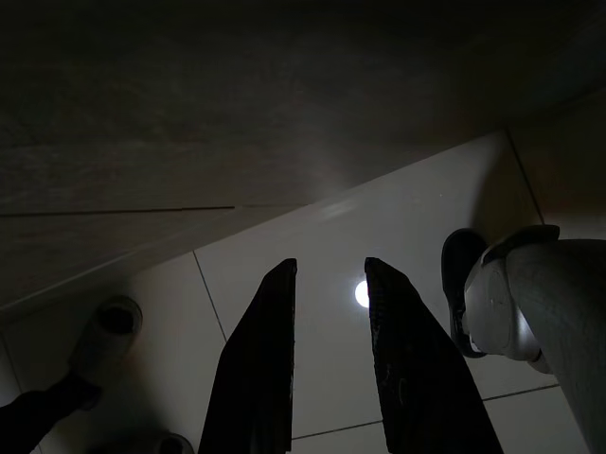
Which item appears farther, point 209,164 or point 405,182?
point 405,182

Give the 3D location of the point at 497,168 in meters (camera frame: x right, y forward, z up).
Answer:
(0.297, 0.566, 0.096)

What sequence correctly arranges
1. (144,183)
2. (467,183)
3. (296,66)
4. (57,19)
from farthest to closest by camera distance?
(467,183) → (144,183) → (296,66) → (57,19)

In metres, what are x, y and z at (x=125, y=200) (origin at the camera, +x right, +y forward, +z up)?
(-0.088, 0.186, 0.015)

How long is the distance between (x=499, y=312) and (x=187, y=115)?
26.7 centimetres

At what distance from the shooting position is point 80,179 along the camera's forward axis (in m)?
0.135

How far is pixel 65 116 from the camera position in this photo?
0.291 feet

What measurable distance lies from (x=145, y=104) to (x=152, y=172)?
6.6 cm

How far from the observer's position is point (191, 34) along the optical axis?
7.6 cm

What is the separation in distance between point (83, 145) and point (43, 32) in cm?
5.4

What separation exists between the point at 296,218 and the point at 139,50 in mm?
587

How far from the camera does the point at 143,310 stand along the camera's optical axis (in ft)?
2.563

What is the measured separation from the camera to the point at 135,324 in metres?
0.784

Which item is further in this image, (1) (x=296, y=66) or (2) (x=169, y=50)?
(1) (x=296, y=66)

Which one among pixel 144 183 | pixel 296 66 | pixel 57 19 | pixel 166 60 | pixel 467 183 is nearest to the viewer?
pixel 57 19

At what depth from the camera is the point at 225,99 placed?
0.110 m

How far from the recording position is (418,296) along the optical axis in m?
0.086

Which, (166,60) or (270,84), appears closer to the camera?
(166,60)

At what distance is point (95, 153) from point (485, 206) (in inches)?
22.70

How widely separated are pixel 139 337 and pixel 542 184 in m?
0.799

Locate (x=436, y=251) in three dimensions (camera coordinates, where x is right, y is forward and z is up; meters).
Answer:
(0.216, 0.607, -0.032)

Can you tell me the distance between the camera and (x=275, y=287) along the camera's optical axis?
0.300 ft

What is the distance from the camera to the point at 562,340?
0.185m
